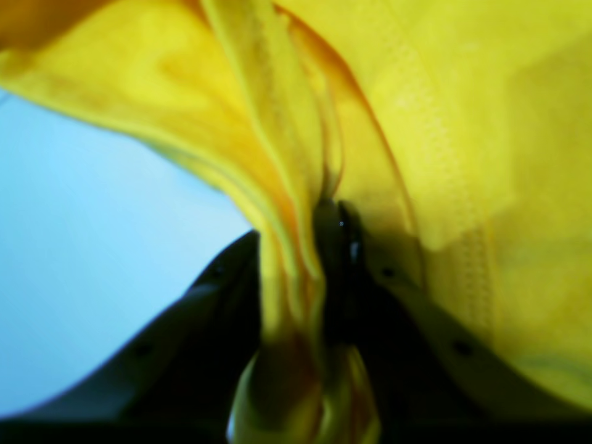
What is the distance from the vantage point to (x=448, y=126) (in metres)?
0.093

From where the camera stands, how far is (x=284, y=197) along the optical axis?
0.095 m

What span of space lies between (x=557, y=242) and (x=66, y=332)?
0.928 ft

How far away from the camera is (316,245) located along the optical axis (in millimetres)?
93

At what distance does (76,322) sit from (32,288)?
44mm

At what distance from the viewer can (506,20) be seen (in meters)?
0.086

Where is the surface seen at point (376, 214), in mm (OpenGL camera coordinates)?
(25, 2, -105)

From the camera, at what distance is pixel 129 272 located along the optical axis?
19.4 cm

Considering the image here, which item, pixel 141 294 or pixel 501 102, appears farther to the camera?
pixel 141 294

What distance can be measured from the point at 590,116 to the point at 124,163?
188 millimetres

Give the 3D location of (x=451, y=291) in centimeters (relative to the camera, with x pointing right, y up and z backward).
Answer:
(4.7, -2.1, -9.8)

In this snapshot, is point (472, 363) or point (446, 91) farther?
point (446, 91)

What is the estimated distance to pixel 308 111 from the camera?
10.1cm

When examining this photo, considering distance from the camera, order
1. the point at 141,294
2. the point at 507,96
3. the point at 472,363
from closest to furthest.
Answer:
1. the point at 472,363
2. the point at 507,96
3. the point at 141,294

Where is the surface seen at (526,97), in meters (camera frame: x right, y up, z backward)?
(0.063, 0.034, -0.089)

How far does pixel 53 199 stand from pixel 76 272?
0.153 feet

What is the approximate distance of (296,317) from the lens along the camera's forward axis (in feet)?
0.298

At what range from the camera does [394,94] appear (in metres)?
0.096

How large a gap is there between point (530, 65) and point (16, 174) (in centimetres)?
26.7

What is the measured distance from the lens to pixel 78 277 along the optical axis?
0.703ft

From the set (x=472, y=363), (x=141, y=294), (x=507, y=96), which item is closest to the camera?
(x=472, y=363)

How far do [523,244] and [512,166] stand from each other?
0.022 m

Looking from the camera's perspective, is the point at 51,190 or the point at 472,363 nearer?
the point at 472,363
